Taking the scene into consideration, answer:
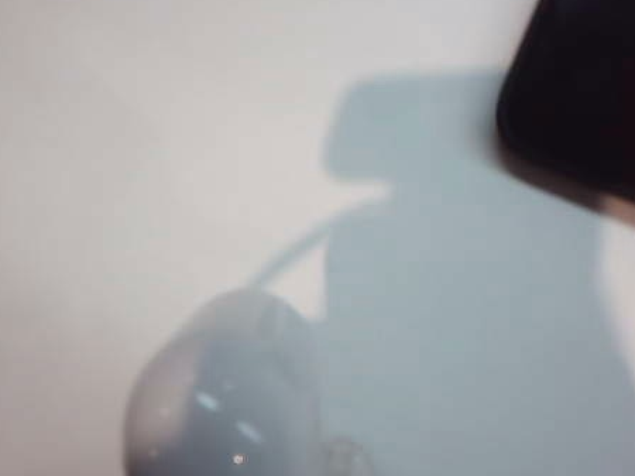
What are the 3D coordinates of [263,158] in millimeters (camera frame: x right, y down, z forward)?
(-17, -24, 196)

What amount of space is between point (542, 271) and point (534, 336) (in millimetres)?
17

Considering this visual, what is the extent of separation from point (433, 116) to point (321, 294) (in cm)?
6.0

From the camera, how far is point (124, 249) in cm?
20.9

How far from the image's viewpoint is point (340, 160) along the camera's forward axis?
0.188m

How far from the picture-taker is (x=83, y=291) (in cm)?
21.3

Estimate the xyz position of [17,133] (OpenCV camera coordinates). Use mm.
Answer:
(-105, -36, 225)

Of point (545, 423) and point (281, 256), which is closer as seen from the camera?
point (545, 423)

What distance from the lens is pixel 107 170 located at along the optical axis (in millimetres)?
213

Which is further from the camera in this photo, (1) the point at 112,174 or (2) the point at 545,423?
(1) the point at 112,174

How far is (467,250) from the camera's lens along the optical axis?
6.91 inches

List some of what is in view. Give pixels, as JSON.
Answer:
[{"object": "case", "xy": [225, 448]}]

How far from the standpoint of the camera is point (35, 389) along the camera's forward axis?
0.217 metres

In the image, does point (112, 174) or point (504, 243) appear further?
point (112, 174)

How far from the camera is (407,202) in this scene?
0.181 m

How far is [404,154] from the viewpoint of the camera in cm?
18.2

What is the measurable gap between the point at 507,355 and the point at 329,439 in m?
0.056

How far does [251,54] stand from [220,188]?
1.66 inches
